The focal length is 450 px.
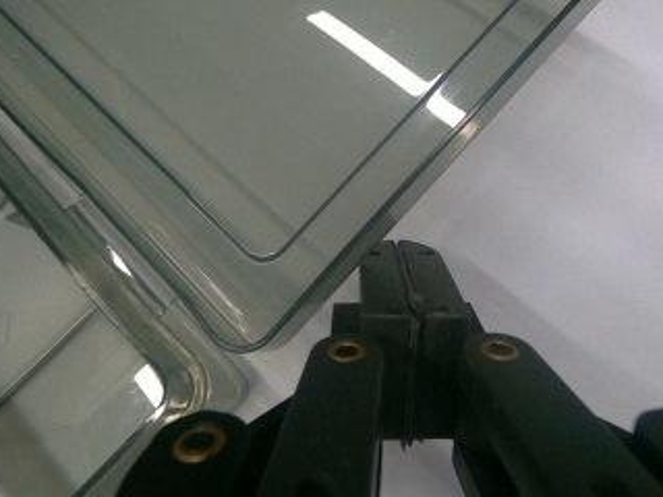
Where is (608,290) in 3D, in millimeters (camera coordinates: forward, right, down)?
(105, 67, 10)

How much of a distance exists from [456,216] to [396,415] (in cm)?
5.9

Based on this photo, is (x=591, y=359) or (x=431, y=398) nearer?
(x=431, y=398)

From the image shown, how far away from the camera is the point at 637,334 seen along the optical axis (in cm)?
10.1

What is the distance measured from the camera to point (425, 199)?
12.2cm

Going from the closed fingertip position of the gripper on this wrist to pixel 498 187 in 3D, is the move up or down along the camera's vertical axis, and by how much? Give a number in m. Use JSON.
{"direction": "up", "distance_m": 0.023}

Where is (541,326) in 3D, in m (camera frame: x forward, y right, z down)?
(0.107, 0.051, 0.019)

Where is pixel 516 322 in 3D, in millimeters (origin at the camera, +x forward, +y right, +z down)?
(108, 46, 18)

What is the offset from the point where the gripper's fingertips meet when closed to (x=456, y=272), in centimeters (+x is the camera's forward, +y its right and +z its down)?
(0.3, 1.7, 0.0)

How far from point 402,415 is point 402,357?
1.0 centimetres

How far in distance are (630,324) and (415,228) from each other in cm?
5.6

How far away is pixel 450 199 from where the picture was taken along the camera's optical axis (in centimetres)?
12.0

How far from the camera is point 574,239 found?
0.111 metres

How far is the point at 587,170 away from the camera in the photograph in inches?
4.53

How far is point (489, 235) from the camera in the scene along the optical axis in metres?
0.115

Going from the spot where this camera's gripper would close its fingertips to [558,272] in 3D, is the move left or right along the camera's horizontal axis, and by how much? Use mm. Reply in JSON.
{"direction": "right", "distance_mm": 41}

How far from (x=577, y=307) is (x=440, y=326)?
50 millimetres

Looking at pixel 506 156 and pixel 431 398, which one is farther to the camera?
pixel 506 156

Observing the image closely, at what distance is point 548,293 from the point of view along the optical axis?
10.8cm

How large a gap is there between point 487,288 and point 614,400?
0.123 feet

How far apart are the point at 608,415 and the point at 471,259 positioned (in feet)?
0.155

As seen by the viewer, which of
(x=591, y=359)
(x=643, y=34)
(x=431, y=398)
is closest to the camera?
(x=431, y=398)

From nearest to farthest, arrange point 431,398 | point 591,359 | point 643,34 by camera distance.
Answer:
point 431,398 → point 591,359 → point 643,34

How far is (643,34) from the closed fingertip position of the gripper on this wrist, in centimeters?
10.2

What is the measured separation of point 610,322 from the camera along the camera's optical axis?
0.339 feet

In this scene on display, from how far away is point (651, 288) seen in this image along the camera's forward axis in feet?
0.339
